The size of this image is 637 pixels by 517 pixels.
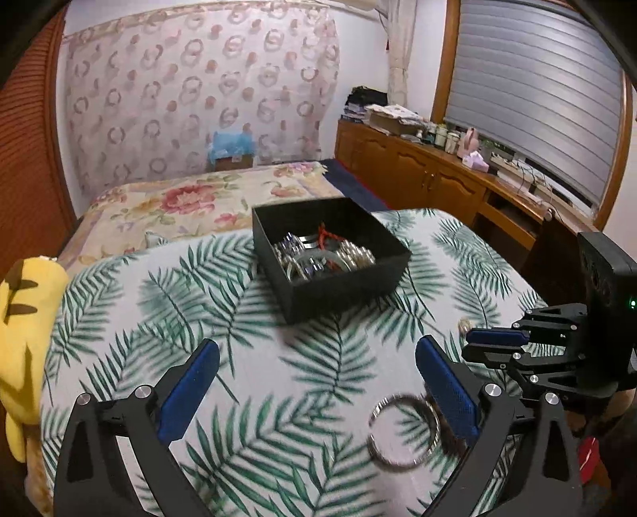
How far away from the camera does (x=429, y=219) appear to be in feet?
1.355

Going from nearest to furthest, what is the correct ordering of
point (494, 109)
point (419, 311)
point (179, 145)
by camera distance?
point (419, 311)
point (494, 109)
point (179, 145)

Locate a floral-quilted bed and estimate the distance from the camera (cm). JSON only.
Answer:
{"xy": [191, 203], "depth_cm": 93.9}

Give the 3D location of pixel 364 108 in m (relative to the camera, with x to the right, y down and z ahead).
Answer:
(0.387, -1.367, 1.710)

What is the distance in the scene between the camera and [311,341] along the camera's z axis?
209 millimetres

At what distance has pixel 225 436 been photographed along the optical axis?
0.137 metres

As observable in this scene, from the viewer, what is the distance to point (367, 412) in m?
0.164

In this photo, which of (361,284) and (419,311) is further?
(419,311)

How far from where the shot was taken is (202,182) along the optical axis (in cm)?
110.0

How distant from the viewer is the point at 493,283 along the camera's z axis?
0.301m

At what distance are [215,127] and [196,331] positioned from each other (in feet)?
6.456

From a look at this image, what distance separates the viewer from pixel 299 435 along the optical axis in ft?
0.478

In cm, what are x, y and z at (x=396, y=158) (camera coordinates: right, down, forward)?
(54.9, -79.6, 154.0)

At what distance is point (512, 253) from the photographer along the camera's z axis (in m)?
1.049

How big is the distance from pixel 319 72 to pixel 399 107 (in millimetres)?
731

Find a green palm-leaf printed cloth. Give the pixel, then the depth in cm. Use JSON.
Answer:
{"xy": [302, 358], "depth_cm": 19.6}

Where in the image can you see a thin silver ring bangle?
[403, 432]

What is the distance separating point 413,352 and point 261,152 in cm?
207.4

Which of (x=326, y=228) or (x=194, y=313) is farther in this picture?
(x=326, y=228)

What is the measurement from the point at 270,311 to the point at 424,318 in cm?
16.0

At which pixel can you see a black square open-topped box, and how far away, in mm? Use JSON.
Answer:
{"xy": [331, 258], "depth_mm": 266}
